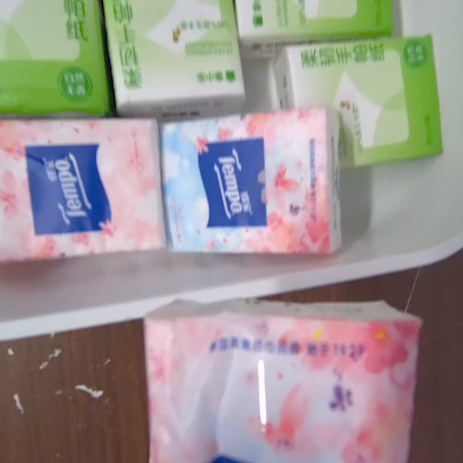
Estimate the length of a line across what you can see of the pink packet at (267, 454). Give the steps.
True size ≈ 4.4 cm
Edge pixels: (150, 454), (408, 454)
Size in the image = 408 - 150 = 258 px
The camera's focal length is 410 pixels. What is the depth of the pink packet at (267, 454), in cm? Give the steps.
Depth = focal length × true size / size in the image = 410 × 4.4 / 258 = 7.0 cm
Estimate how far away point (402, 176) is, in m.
0.209
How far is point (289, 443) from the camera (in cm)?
6.7
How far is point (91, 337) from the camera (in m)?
0.201
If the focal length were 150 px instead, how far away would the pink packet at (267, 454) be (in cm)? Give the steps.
Depth = focal length × true size / size in the image = 150 × 4.4 / 258 = 2.6 cm
